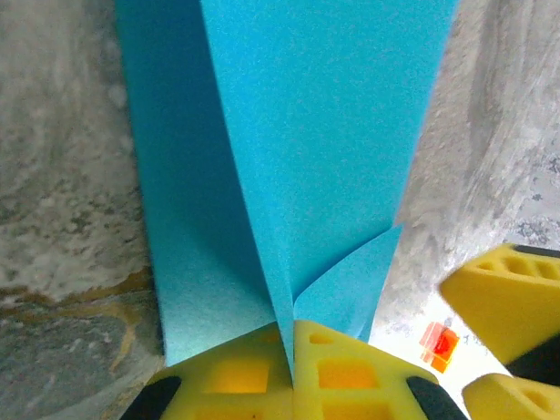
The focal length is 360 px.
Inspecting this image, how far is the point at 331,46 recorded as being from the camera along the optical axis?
7.5 centimetres

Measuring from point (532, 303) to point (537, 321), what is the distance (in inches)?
0.45

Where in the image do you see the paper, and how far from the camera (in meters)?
(310, 125), 0.080 meters

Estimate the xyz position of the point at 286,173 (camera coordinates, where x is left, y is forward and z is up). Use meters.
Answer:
(-0.001, 0.081, 0.008)

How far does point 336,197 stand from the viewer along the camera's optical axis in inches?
3.96

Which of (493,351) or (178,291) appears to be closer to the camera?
(178,291)

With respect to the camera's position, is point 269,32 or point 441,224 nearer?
point 269,32

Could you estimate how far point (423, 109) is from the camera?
0.122m

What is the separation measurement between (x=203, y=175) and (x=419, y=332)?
0.989ft

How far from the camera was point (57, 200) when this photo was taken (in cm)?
4.8

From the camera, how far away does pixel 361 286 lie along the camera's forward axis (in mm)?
139

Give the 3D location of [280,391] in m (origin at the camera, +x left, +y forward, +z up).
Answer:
(0.000, 0.059, -0.030)

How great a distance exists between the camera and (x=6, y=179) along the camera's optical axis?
0.043 meters

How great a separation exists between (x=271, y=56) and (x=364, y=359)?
60mm

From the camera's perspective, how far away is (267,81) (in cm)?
6.6

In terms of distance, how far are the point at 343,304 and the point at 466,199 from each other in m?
0.150

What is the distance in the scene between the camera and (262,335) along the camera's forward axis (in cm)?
8.0

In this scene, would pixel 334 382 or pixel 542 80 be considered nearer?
pixel 334 382
